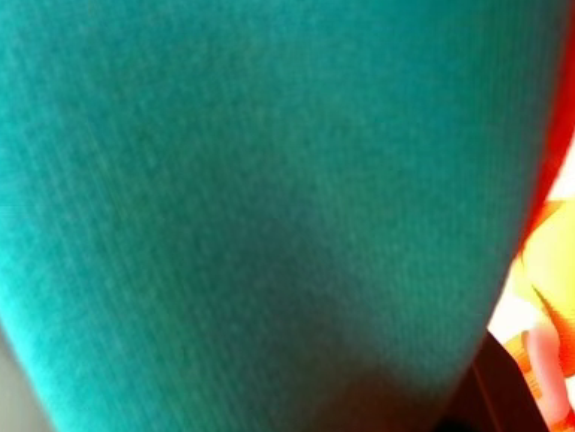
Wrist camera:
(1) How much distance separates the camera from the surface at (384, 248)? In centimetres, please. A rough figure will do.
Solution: About 6 cm.
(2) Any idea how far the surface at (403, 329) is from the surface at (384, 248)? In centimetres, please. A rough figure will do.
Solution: I get 1 cm.
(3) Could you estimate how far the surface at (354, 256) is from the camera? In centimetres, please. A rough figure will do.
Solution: I'd say 6 cm.
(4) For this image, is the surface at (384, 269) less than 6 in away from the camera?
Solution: yes
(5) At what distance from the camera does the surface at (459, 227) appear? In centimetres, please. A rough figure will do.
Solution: I'd estimate 6 cm.
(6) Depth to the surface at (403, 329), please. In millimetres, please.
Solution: Somewhere near 59 mm.
